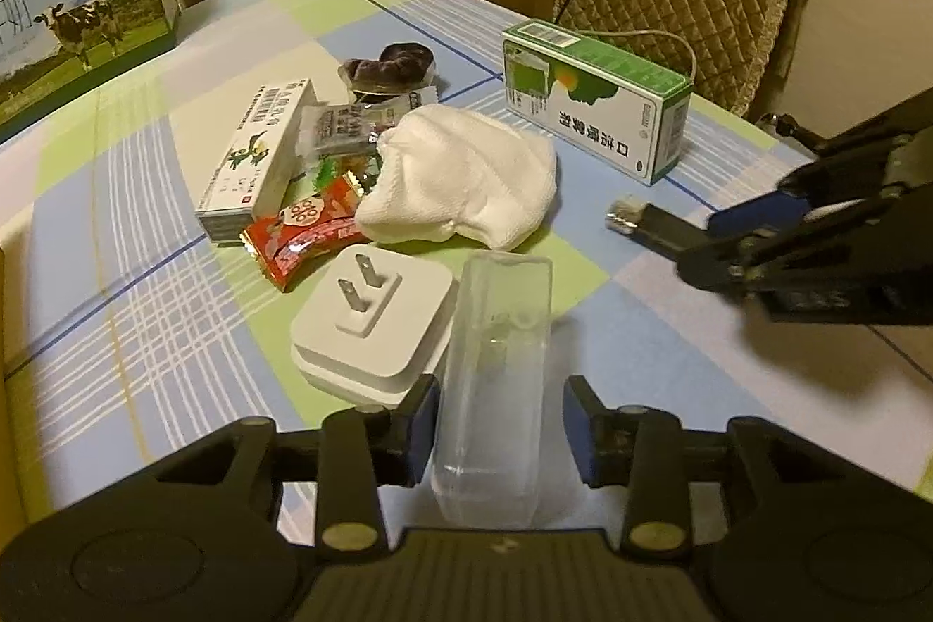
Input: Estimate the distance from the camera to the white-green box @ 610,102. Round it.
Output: about 27 cm
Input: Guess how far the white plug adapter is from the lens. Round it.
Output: about 19 cm
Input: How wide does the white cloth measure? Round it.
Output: about 9 cm
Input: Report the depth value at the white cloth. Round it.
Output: about 24 cm
